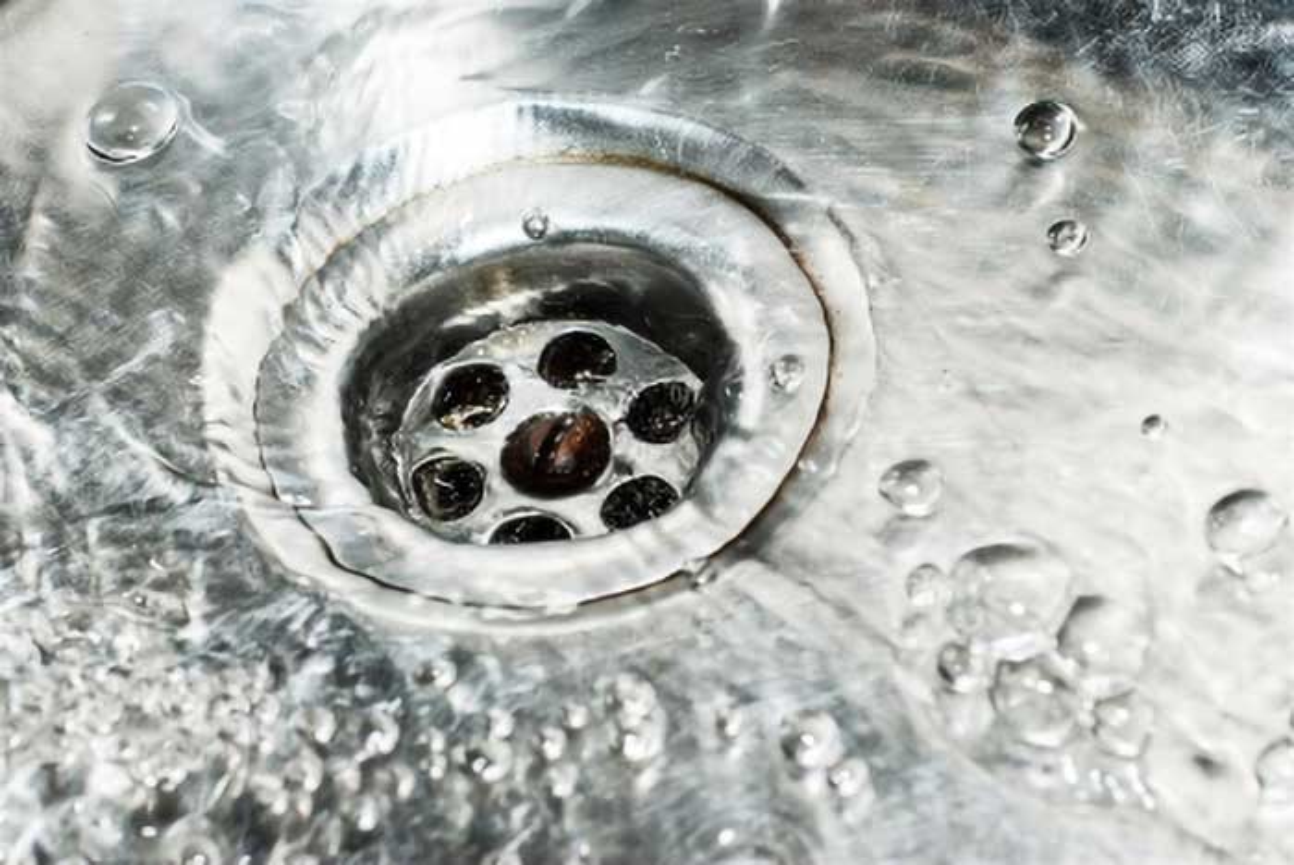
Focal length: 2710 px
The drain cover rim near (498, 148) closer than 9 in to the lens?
No
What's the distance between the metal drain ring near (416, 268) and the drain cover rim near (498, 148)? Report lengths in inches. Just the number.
0.8
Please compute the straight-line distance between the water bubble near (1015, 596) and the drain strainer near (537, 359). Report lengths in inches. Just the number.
2.8
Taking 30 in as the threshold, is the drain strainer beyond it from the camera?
No
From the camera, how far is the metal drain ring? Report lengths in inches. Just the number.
13.0
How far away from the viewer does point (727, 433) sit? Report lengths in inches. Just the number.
12.2
